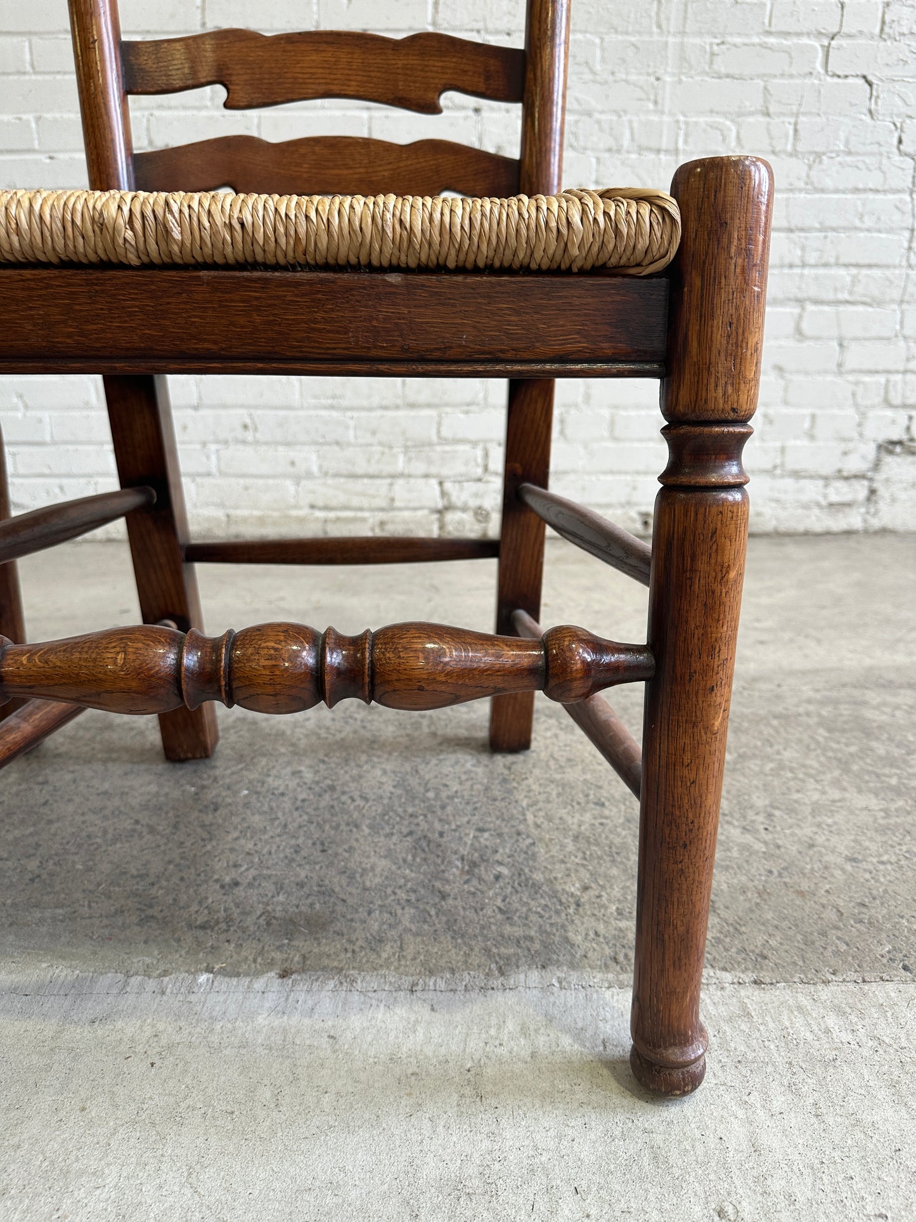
(1) which one is more distant the upper ladder slat @ (326, 66) or the brick @ (766, 58)
Solution: brick
(2) Could you check which is nearer to the camera, the chair foot @ (667, 1074) or point (907, 252)?
Solution: chair foot @ (667, 1074)
(3) Kindly provide the distance between the upper ladder slat @ (326, 66) and the brick @ (766, 58). Answer in millimetres.
Solution: 1235
(4) Work out how far point (560, 951) is from the camera's viewpoint. Answer in millimetres.
Solution: 769
(5) How far from the camera would you say point (153, 1004) is? Answer in millimetres.
Solution: 716
(6) Let me know whether point (236, 919) is farther from the camera than 1800 mm. Reply YES or NO.
Solution: NO
(7) Measure the chair foot @ (667, 1074) to point (153, 1004), straight line. Answer in millimetres.
Solution: 329
